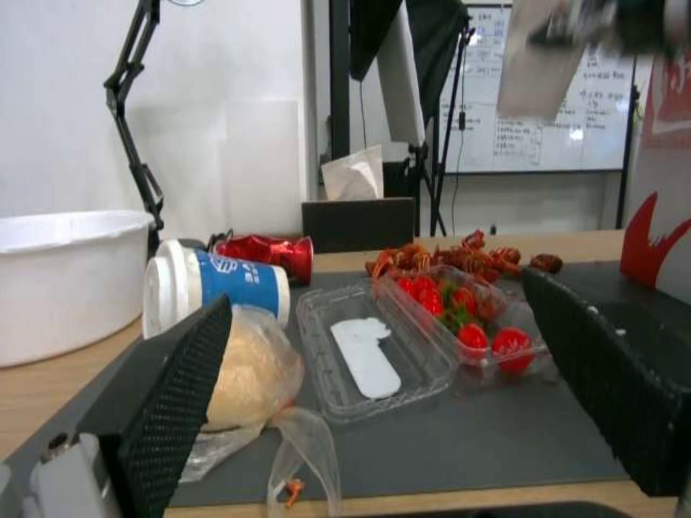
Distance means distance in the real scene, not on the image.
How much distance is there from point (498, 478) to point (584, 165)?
9.977 ft

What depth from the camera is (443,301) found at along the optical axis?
1.271 feet

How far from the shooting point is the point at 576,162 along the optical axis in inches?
102.73

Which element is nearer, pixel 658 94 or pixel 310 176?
pixel 658 94

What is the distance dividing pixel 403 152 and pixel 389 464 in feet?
8.01

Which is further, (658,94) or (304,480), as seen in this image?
(658,94)

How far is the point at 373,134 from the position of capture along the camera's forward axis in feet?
8.17

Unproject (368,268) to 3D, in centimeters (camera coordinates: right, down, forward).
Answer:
(3.7, 0.9, 53.7)

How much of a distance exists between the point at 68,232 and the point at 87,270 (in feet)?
0.64

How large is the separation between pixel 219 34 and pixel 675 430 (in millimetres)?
836

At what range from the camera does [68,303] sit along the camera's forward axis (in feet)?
1.13

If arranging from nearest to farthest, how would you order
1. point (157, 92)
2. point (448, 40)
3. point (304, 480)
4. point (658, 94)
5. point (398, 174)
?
point (304, 480) → point (658, 94) → point (157, 92) → point (448, 40) → point (398, 174)

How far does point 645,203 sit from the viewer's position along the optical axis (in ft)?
1.54

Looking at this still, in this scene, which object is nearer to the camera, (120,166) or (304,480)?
(304,480)

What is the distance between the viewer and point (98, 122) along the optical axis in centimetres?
74.7

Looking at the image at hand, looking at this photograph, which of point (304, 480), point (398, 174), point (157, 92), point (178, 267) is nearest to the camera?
point (304, 480)

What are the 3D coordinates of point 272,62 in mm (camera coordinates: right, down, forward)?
(-153, -319, 751)

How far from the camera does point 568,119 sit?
99.40 inches

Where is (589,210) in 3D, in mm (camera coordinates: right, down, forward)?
(2061, -317, 2909)

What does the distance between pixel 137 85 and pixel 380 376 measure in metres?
0.74

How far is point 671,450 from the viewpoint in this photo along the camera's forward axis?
0.223 feet

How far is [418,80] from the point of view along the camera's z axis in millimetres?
1291

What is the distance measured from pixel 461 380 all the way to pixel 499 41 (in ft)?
8.59
